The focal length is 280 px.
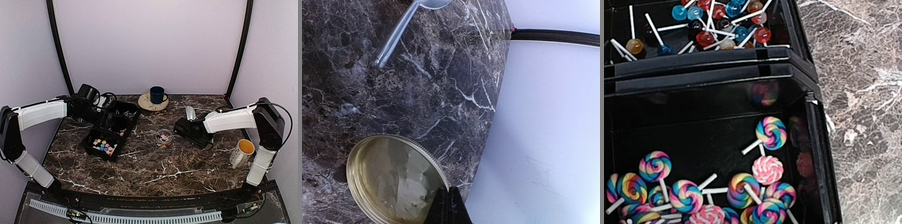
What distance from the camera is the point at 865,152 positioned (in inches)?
9.66

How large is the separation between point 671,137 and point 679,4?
0.126 m

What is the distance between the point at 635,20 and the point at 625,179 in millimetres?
144

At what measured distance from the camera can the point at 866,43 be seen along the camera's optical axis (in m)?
0.278

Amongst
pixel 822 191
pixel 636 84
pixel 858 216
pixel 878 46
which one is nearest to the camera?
pixel 636 84

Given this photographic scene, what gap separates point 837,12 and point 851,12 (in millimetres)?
17

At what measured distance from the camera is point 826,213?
18.1 cm

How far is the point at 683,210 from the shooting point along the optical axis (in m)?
0.189

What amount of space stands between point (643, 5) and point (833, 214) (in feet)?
0.791

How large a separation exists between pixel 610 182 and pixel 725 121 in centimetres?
10.1

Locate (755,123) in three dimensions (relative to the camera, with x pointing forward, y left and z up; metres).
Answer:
(0.229, -0.002, -0.010)

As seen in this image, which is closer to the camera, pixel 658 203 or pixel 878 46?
pixel 658 203

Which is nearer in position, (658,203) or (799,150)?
(658,203)

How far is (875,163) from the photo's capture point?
24.5cm

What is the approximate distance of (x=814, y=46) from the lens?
0.265 meters

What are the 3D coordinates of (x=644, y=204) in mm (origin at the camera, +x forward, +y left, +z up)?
(185, 78, -67)

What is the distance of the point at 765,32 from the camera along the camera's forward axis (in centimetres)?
23.0

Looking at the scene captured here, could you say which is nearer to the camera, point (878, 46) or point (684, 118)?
point (684, 118)

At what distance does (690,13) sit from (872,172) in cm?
21.8

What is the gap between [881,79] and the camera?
270 millimetres

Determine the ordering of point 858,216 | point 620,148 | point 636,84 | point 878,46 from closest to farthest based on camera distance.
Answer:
1. point 636,84
2. point 620,148
3. point 858,216
4. point 878,46

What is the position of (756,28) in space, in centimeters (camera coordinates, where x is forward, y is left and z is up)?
(23.6, -0.4, 7.2)

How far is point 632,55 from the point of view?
21.7 centimetres
